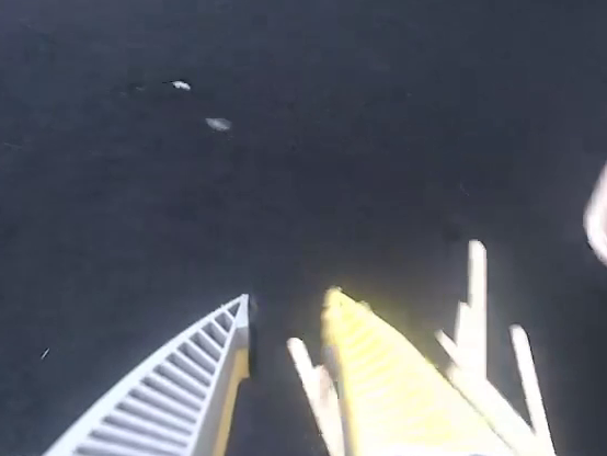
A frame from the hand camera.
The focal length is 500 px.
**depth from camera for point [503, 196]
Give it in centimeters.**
24.2

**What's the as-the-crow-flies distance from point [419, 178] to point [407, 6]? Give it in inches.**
5.0

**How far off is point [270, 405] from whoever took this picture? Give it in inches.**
7.2

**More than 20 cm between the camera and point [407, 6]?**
yes

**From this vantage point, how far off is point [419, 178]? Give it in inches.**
9.5

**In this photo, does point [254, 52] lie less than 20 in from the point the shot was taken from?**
yes

